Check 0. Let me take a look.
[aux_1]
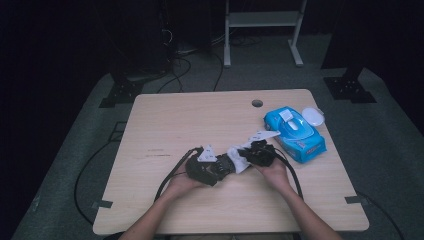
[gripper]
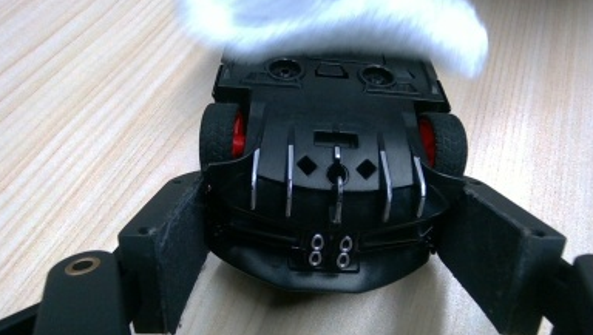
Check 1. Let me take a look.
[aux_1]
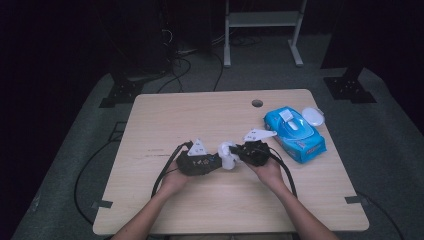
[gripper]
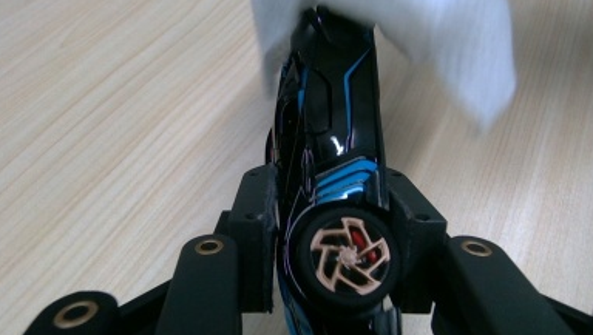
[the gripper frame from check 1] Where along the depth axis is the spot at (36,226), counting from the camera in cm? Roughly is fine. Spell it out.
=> Fifteen centimetres
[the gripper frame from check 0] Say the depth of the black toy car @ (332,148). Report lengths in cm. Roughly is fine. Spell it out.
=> Eight centimetres
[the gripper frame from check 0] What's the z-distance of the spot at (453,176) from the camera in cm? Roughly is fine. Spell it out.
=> Eight centimetres
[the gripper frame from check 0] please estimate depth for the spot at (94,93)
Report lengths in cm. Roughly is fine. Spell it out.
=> Fifteen centimetres
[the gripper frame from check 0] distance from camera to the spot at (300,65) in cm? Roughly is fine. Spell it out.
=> Nine centimetres
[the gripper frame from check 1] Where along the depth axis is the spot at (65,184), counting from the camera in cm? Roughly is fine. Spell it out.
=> Sixteen centimetres
